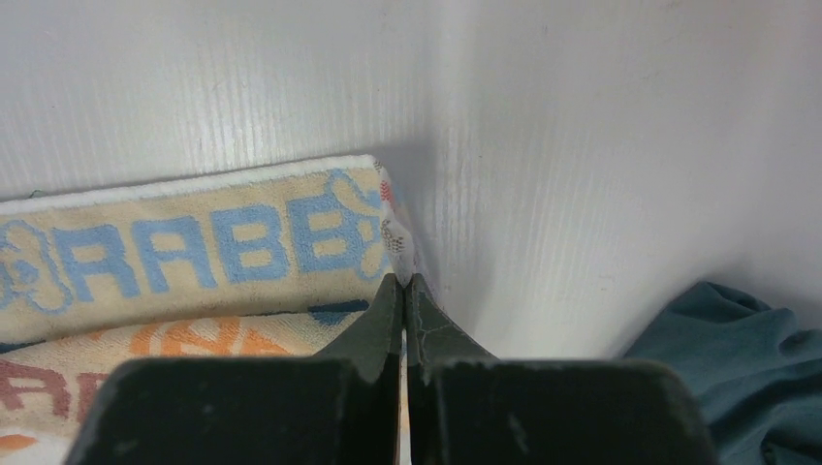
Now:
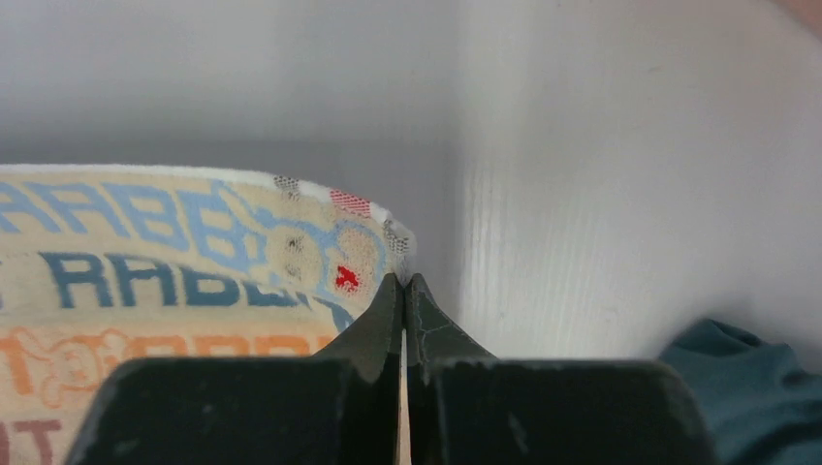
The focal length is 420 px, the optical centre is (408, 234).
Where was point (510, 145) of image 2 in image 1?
[502, 103]
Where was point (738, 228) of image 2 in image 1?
[747, 186]
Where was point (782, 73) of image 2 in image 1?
[821, 4]
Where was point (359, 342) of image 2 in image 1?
on the gripper
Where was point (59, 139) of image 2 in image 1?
out of view
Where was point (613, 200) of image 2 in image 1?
[616, 161]
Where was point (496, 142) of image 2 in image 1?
[486, 100]
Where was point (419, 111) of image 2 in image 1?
[394, 66]
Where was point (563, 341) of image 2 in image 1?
[557, 311]
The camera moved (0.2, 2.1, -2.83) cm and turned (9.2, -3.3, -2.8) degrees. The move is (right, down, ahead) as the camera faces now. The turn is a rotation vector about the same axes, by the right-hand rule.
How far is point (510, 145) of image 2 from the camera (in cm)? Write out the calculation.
Same point in image 1: (502, 103)
Lens distortion: small
Without the rotation = (502, 103) rotated by (-9.2, 3.3, 2.8) degrees = (529, 178)
Shift in y = 178 - 145 = 33 px
Pixels from centre = 178 - 234 = -56 px
Depth = (focal length * move down - pixels from centre * move ahead) / shift = (420 * 2.1 - (-56) * (-2.83)) / 33 = (882 - 158.48) / 33 = 723.52 / 33 = 21.9 cm
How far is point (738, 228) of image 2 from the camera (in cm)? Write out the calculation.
Same point in image 1: (747, 186)
Lens distortion: small
Without the rotation = (747, 186) rotated by (-9.2, 3.3, 2.8) degrees = (788, 271)
Shift in x = 788 - 738 = 50 px
Pixels from centre = 788 - 408 = 380 px
Depth = (focal length * move right - pixels from centre * move ahead) / shift = (420 * 0.2 - 380 * (-2.83)) / 50 = (84 - (-1075.4)) / 50 = 1159.4 / 50 = 23.2 cm
